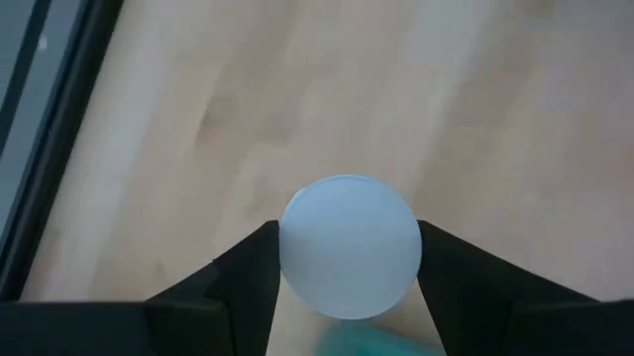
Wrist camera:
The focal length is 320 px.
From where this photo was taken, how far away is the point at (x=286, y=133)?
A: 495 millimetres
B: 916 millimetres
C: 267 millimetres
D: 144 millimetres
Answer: C: 267 millimetres
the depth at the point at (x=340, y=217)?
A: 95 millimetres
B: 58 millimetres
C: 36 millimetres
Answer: A: 95 millimetres
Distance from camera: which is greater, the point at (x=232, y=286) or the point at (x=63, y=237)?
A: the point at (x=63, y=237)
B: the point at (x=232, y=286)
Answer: A: the point at (x=63, y=237)
